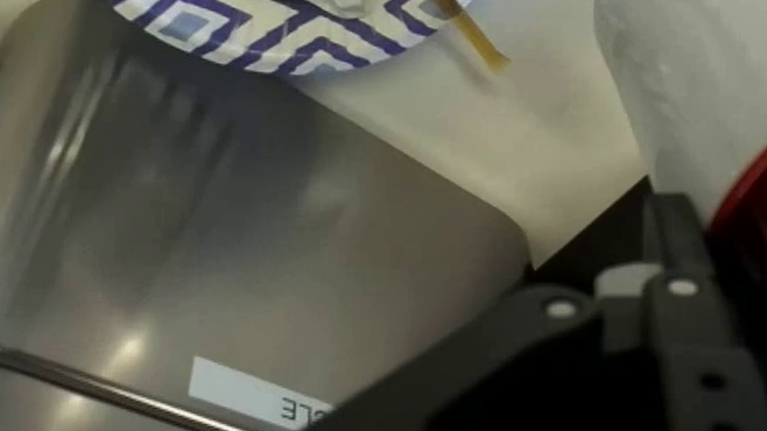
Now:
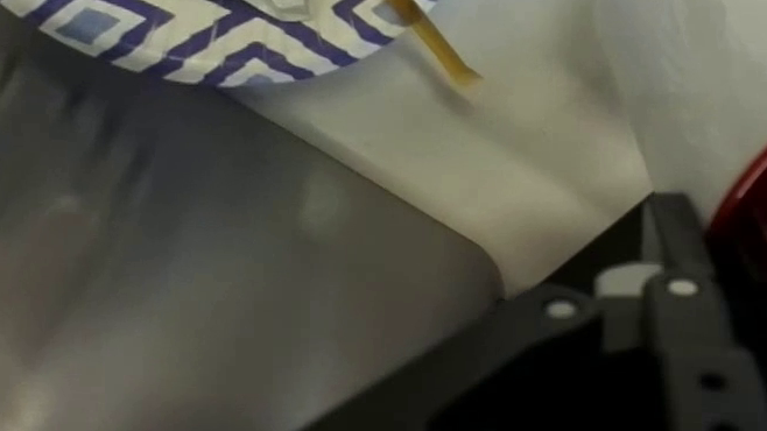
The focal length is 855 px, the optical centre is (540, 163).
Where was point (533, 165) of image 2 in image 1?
[554, 141]
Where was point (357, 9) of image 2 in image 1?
[405, 6]
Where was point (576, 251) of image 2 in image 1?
[596, 215]
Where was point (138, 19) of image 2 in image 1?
[223, 19]
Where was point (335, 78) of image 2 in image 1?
[385, 65]
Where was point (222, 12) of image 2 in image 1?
[290, 12]
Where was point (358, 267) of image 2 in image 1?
[407, 229]
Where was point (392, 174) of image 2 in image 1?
[431, 150]
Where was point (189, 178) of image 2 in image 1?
[266, 153]
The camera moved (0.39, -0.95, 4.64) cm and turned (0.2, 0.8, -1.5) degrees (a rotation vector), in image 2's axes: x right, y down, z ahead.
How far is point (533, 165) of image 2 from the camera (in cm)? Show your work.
Same point in image 1: (554, 141)
Lens distortion: small
Corrected for the turn = (554, 141) rotated by (-0.2, -0.8, 1.5) degrees = (543, 144)
Shift in y = 144 − 165 = -21 px
Pixels from centre = 144 − 163 = -19 px
Depth = (focal length × move down − pixels from centre × move ahead) / shift = (855 × (-0.95) − (-19) × 4.64) / (-21) = (-812.25 − (-88.16)) / (-21) = -724.09 / (-21) = 34.5 cm
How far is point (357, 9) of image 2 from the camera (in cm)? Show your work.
Same point in image 1: (405, 6)
Lens distortion: small
Corrected for the turn = (405, 6) rotated by (-0.2, -0.8, 1.5) degrees = (397, 5)
Shift in x = 397 − 357 = 40 px
Pixels from centre = 397 − 540 = -143 px
Depth = (focal length × move right − pixels from centre × move ahead) / shift = (855 × 0.39 − (-143) × 4.64) / 40 = (333.45 − (-663.52)) / 40 = 996.97 / 40 = 24.9 cm
